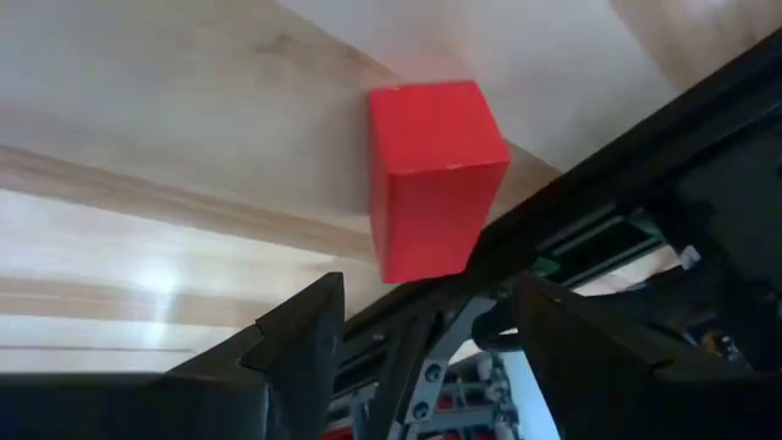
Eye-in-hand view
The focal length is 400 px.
### How far am I from the red block, measured at the fingertips? Use cm. Number only.
3.7

